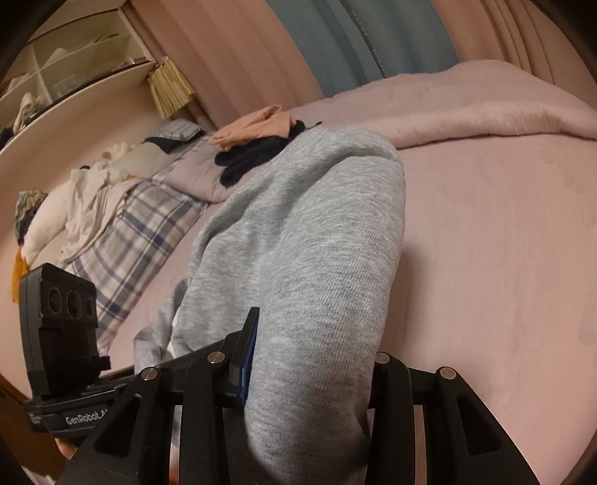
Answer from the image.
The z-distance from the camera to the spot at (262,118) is 24.8 inches.
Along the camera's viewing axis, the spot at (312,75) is 39.5 inches out.
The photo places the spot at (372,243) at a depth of 3.7 inches.
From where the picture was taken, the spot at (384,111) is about 22.2 inches away.
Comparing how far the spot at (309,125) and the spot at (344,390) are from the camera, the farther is the spot at (309,125).
